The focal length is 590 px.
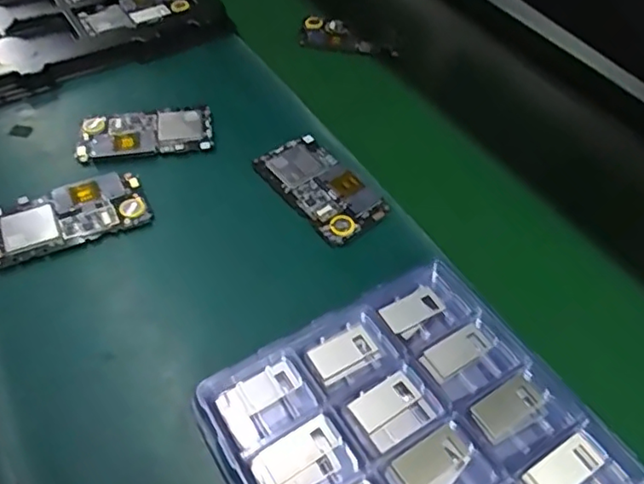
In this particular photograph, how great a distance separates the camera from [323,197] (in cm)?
51.9

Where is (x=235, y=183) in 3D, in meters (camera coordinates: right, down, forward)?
(-0.078, -0.053, 0.531)

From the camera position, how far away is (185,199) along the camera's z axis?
52.0 centimetres

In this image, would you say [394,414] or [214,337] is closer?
[394,414]

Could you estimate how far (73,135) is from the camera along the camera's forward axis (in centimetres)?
56.7

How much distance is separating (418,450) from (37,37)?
60.8 cm

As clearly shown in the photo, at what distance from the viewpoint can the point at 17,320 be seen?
435mm

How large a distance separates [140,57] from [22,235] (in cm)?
26.5

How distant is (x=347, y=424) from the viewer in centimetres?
36.5

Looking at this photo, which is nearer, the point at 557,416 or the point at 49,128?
the point at 557,416

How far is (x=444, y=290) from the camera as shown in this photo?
43.6 cm

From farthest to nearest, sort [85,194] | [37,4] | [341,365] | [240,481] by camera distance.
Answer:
[37,4], [85,194], [341,365], [240,481]

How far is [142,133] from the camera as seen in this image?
562 mm

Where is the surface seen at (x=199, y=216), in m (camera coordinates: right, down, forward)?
(-0.106, -0.022, 0.508)

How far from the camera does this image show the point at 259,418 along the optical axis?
0.371 metres

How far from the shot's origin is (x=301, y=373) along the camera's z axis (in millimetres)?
389

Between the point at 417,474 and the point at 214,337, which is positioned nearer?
the point at 417,474

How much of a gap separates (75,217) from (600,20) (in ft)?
1.928

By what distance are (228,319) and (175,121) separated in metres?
0.232

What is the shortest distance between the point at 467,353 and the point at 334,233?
154 millimetres

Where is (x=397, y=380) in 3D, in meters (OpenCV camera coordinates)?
(0.049, 0.090, 0.383)

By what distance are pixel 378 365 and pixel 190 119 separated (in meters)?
0.322

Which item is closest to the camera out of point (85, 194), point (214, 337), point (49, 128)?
point (214, 337)
